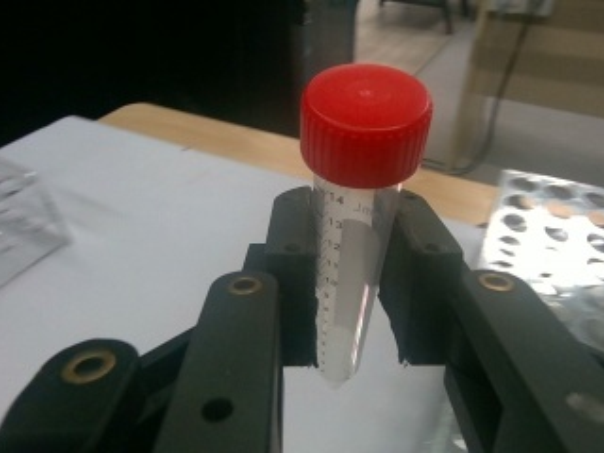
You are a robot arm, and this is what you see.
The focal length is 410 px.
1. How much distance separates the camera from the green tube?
Green tube not visible
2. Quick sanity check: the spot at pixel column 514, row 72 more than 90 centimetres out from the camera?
Yes
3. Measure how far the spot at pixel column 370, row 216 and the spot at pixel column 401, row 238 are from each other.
Roughly 1.2 centimetres
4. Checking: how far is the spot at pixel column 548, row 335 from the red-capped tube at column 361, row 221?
Roughly 3.5 centimetres
